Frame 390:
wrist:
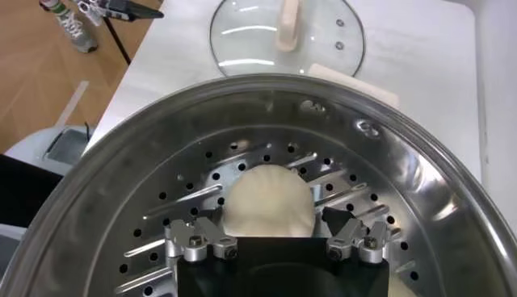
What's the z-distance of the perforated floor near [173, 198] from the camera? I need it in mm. approx. 236 millimetres
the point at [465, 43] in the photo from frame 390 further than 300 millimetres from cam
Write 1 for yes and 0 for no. 1
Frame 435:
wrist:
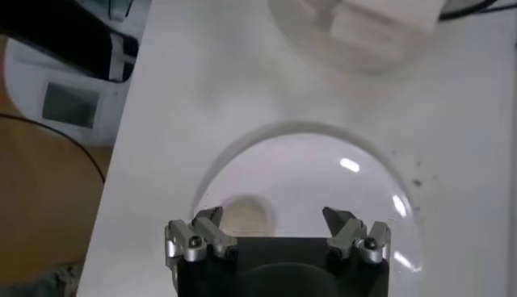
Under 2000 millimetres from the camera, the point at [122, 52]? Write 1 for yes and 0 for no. 1
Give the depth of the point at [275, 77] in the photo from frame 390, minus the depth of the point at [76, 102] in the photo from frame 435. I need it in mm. -649 millimetres
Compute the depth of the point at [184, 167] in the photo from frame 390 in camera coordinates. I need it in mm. approx. 244 millimetres
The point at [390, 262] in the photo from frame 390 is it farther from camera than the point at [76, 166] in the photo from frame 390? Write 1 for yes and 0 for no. 1
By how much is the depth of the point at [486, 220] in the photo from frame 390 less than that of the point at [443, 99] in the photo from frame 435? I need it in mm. 259 millimetres
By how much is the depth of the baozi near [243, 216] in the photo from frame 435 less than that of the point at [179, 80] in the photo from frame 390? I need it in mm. 85 millimetres
